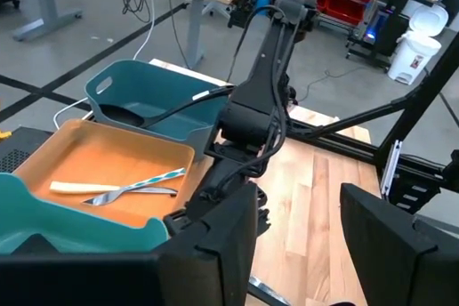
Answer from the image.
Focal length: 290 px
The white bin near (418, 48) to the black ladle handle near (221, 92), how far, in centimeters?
360.6 cm.

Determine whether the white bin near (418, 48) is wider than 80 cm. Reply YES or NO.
NO.

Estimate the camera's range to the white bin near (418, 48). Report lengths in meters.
3.527 m.

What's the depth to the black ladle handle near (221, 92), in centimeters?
67.3 cm.

